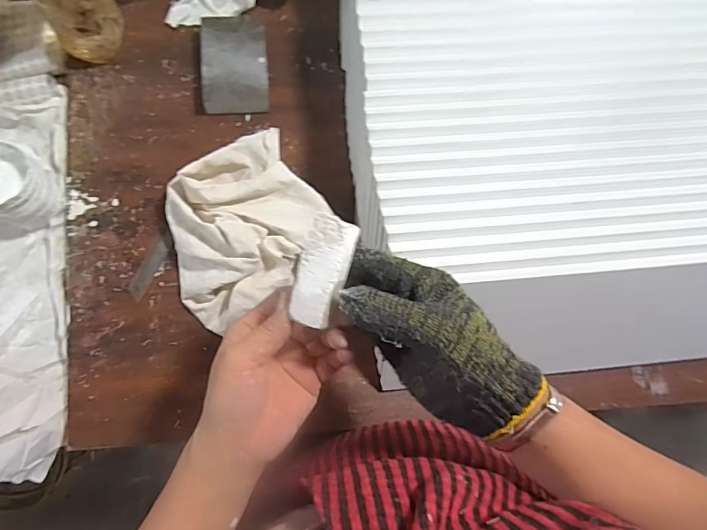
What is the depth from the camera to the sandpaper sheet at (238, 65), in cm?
49.7
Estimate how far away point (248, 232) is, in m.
0.427
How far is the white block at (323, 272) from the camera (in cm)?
29.6
